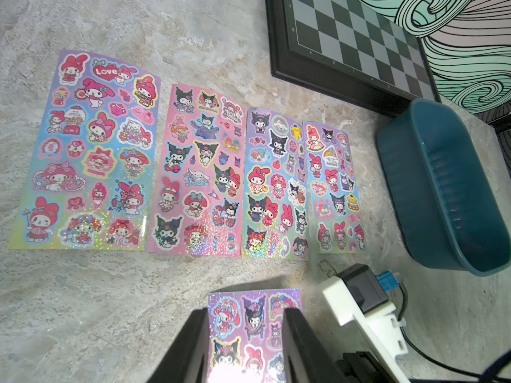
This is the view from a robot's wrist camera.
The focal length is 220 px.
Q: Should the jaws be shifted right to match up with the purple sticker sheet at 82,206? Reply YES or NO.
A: NO.
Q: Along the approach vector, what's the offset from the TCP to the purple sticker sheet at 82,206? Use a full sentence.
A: In the gripper's forward direction, the gap from the tips to the purple sticker sheet at 82,206 measures 8.8 cm.
